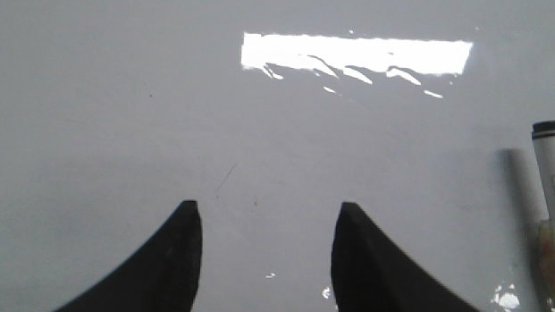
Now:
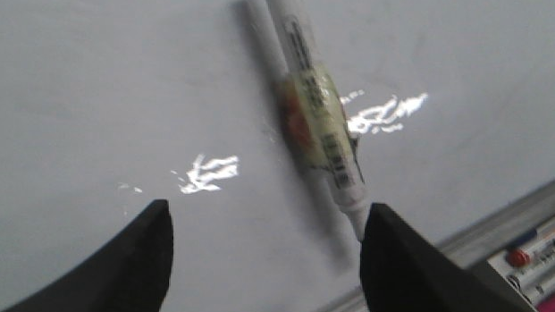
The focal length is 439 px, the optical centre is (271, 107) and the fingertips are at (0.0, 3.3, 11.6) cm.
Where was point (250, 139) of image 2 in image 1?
[502, 268]
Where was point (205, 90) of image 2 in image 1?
[470, 215]
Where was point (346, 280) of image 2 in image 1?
out of view
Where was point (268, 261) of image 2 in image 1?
out of view
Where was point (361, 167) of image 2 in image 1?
out of view
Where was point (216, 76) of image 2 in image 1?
[481, 206]
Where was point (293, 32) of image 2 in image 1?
out of view
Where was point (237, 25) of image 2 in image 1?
[502, 170]
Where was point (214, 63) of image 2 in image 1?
[481, 195]
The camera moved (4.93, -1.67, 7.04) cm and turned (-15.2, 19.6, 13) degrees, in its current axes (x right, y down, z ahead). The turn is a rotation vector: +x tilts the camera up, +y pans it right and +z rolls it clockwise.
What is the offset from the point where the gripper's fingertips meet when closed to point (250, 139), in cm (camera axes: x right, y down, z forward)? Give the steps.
Same point in image 1: (502, 268)
Lens distortion: small
Corrected for the turn = (502, 268) rotated by (15.2, -19.6, -13) degrees = (341, 103)
Shift in x = 341 − 250 = 91 px
Pixels from centre = 341 − 271 = 70 px
Depth = (focal length × move right − pixels from centre × move ahead) / shift = (439 × 4.93 − 70 × 7.04) / 91 = (2164.27 − 492.8) / 91 = 1671.47 / 91 = 18.4 cm
Right of the camera = (x − centre x) × depth / focal length = (250 − 271) × 18.4 / 439 = -0.9 cm
Down from the camera = (y − centre y) × depth / focal length = (139 − 107) × 18.4 / 439 = 1.3 cm
Offset = (right, down, depth) − fingertips = (-0.9, 1.3, 18.4) − (0.0, 3.3, 11.6) = (-0.9, -2.0, 6.8) cm
Would the fingertips close on that exact spot? no
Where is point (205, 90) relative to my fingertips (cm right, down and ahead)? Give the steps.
Same point in image 1: (470, 215)
Lens distortion: small
Corrected for the turn = (470, 215) rotated by (15.2, -19.6, -13) degrees = (311, 66)
Shift in x = 311 − 205 = 106 px
Pixels from centre = 311 − 271 = 40 px
Depth = (focal length × move right − pixels from centre × move ahead) / shift = (439 × 4.93 − 40 × 7.04) / 106 = (2164.27 − 281.6) / 106 = 1882.67 / 106 = 17.8 cm
Right of the camera = (x − centre x) × depth / focal length = (205 − 271) × 17.8 / 439 = -2.7 cm
Down from the camera = (y − centre y) × depth / focal length = (90 − 107) × 17.8 / 439 = -0.7 cm
Offset = (right, down, depth) − fingertips = (-2.7, -0.7, 17.8) − (0.0, 3.3, 11.6) = (-2.7, -4.0, 6.2) cm
Would the fingertips close on that exact spot? no
